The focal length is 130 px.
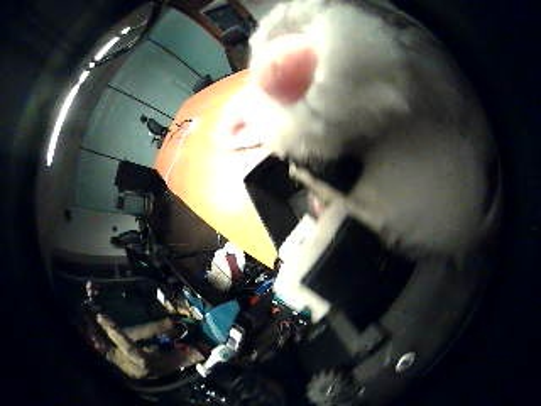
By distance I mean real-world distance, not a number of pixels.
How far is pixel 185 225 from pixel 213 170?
2072mm

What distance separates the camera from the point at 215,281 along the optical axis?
1.081 m

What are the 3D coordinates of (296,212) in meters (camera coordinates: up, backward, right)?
(-0.049, -0.476, 0.110)

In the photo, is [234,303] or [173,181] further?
[173,181]

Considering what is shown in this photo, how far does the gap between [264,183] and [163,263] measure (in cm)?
99.3

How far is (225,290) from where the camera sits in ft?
3.343

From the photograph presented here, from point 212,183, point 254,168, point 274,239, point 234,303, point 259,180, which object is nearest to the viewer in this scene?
point 274,239

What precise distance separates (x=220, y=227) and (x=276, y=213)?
1.454 feet

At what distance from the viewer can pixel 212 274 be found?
1.115 metres

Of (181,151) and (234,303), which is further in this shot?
(181,151)

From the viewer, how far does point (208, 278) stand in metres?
1.120

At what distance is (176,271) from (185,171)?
75.2cm

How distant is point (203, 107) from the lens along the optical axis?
103.3cm

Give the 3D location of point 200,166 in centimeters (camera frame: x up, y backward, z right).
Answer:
(23.1, -81.8, -47.5)

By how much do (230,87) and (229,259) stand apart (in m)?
1.602

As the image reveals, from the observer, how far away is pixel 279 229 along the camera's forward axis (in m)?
0.266

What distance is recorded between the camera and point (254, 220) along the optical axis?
55.7cm

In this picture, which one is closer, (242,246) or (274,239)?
(274,239)

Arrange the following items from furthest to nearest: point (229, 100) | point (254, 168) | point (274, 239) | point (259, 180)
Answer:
1. point (229, 100)
2. point (259, 180)
3. point (254, 168)
4. point (274, 239)

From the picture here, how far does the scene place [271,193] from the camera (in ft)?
1.260

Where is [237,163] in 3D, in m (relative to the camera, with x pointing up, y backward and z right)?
(0.194, -0.656, -0.162)

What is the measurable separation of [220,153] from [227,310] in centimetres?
85.1

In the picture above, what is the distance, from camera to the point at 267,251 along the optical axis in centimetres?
50.6
